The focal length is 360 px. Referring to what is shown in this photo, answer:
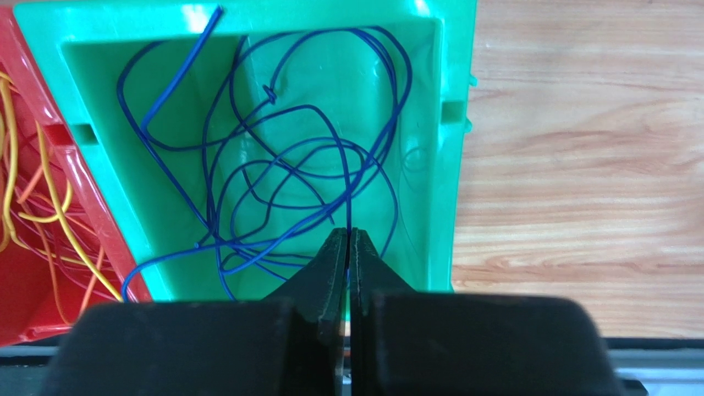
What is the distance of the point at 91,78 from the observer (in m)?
0.102

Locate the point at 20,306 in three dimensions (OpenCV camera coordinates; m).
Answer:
(-0.187, 0.062, 0.200)

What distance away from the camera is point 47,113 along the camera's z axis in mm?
105

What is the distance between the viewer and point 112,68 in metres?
0.109

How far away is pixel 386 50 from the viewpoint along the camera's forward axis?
16.7 centimetres

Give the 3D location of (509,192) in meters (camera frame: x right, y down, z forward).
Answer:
(0.096, -0.003, 0.209)

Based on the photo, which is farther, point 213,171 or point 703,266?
point 703,266

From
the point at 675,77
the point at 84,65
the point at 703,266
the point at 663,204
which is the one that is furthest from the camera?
the point at 703,266

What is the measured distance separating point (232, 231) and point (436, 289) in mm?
127

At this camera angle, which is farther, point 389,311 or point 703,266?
point 703,266

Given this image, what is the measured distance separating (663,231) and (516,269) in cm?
9.3

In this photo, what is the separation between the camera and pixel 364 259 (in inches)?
4.21

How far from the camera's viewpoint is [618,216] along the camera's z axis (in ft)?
0.715

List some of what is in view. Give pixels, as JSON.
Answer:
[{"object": "blue cable", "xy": [273, 165]}]

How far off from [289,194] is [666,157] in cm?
21.5

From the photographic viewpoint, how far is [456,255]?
233 millimetres

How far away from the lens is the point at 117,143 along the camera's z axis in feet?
0.370

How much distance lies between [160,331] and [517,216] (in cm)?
22.2
